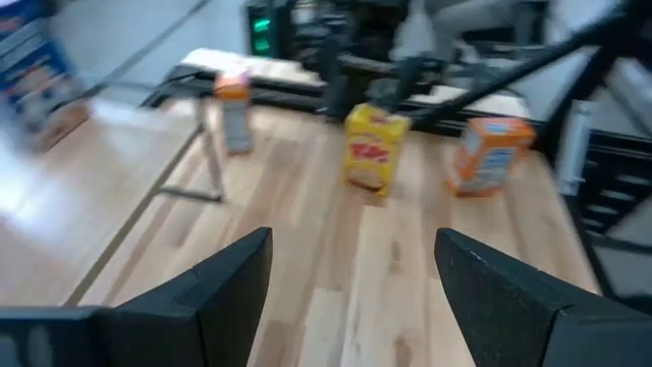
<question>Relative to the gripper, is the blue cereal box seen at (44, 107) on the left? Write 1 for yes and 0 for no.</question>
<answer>1</answer>
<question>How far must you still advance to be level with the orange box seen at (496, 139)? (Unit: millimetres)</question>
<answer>About 337 mm.</answer>
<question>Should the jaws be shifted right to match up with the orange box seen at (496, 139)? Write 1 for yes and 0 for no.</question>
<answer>1</answer>
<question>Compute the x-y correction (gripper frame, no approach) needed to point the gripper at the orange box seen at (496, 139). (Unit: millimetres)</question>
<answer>Move 213 mm right and 35 mm down.</answer>
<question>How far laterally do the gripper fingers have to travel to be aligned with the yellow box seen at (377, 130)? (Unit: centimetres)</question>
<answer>I'd say 5.3 cm right.</answer>
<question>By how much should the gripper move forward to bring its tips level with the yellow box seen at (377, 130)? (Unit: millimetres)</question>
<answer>About 337 mm along the axis.</answer>
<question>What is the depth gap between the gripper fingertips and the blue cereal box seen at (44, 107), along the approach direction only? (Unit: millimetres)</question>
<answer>220 mm from the fingertips.</answer>
